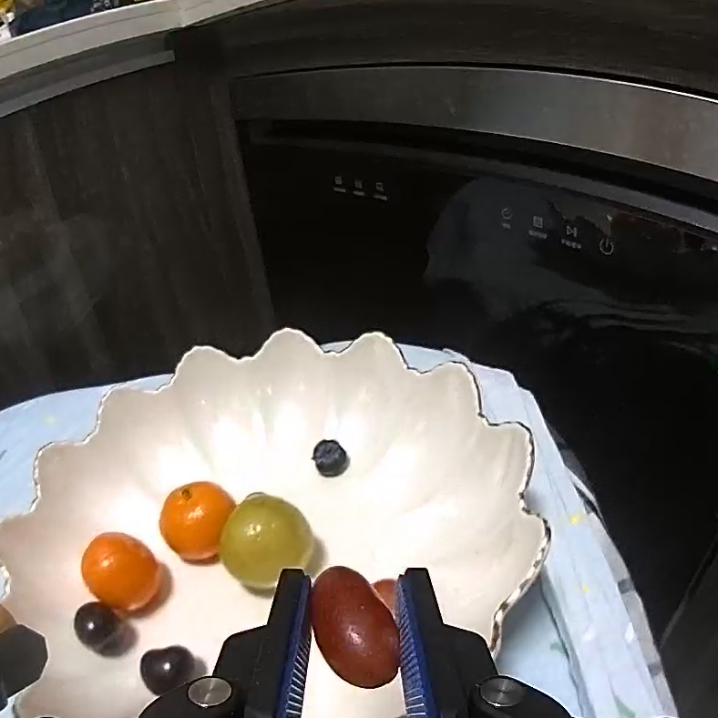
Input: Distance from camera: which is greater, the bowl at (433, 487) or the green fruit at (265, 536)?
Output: The bowl is farther.
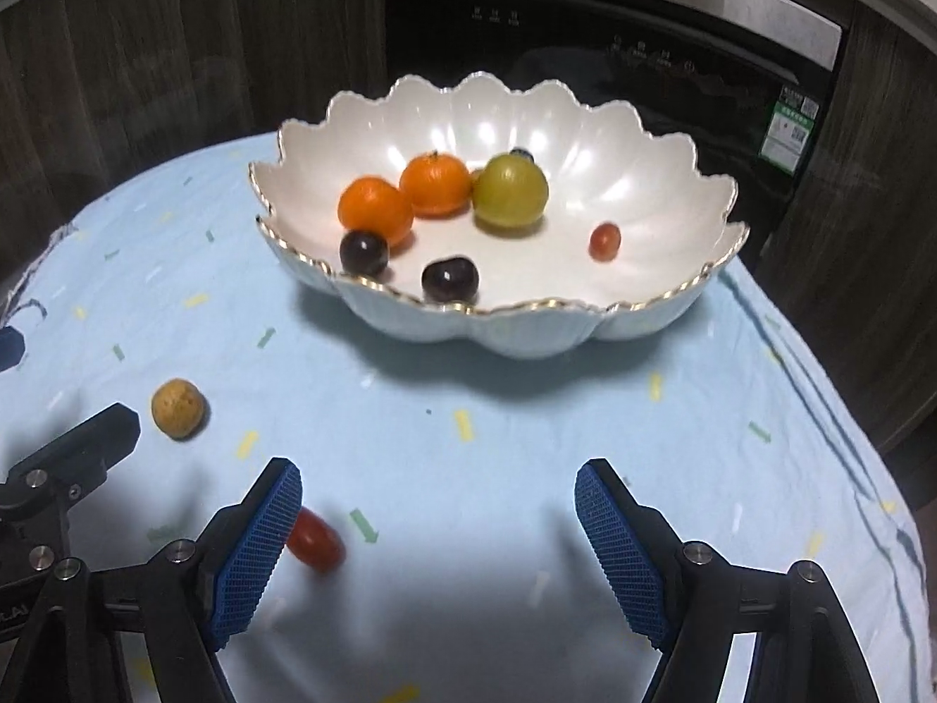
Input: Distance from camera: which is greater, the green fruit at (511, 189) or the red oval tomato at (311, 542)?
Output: The green fruit is farther.
